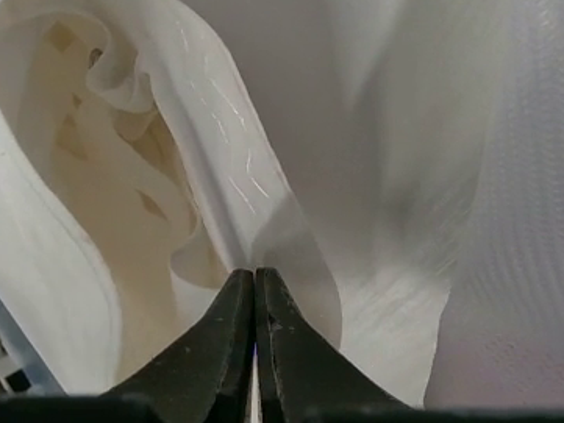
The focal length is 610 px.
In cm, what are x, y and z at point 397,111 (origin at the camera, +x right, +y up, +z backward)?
(2.5, 2.1, -13.0)

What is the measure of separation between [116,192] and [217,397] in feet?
0.358

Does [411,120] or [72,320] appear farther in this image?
[72,320]

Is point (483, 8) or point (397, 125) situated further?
point (397, 125)

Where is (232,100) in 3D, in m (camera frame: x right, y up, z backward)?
(-0.011, 0.025, -0.139)

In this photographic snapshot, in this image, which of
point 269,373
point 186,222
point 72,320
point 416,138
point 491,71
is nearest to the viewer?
point 269,373

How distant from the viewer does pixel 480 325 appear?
0.141m

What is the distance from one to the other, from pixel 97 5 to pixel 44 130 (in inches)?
1.54

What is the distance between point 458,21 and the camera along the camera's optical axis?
110mm

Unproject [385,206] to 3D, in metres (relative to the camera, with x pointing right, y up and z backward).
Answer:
(0.025, 0.001, -0.147)

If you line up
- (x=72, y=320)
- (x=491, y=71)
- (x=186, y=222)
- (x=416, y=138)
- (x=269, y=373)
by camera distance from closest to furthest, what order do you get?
(x=269, y=373)
(x=491, y=71)
(x=416, y=138)
(x=72, y=320)
(x=186, y=222)

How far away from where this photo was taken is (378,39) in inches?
4.93

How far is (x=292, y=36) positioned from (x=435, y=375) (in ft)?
0.310

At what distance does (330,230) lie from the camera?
0.168 meters

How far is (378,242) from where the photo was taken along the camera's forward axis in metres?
0.155

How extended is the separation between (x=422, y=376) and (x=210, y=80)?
0.096 m

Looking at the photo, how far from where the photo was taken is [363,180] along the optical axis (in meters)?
0.149

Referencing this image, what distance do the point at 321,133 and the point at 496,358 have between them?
6.7 cm

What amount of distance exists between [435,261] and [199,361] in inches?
2.86

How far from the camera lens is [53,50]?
160 mm

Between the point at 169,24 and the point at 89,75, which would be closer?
the point at 169,24

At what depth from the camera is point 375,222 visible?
15.2 centimetres

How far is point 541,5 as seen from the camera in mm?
97
